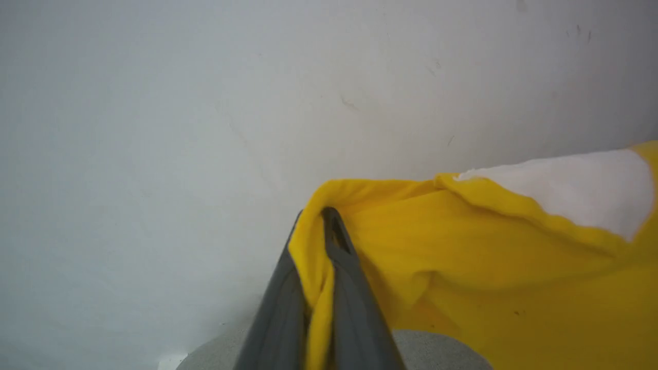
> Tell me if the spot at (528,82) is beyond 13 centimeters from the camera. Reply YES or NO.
YES
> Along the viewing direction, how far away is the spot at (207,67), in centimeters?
It's roughly 25 centimeters from the lens.
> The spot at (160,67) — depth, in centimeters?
It's roughly 25 centimeters from the lens.
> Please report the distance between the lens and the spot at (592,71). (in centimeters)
It's about 28 centimeters away.
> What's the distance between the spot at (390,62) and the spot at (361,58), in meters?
About 0.03 meters, straight-line.
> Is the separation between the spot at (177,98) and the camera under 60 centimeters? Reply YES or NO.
YES
